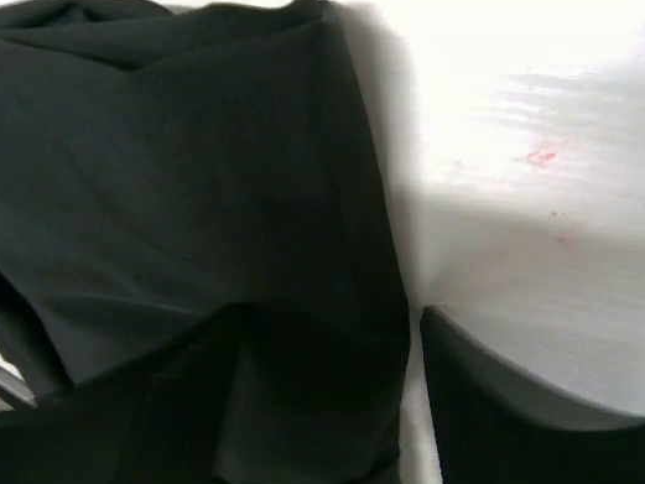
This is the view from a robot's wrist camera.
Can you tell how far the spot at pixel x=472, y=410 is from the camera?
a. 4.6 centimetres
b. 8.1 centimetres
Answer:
b. 8.1 centimetres
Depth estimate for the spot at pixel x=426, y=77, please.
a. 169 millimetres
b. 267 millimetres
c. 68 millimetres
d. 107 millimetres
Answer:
d. 107 millimetres
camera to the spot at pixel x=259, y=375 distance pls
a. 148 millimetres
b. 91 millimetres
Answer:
a. 148 millimetres
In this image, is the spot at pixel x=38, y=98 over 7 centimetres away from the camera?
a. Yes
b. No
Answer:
a. Yes
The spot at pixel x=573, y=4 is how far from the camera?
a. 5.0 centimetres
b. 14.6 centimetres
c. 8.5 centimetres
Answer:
c. 8.5 centimetres
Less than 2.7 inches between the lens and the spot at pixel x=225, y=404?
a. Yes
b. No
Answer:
b. No
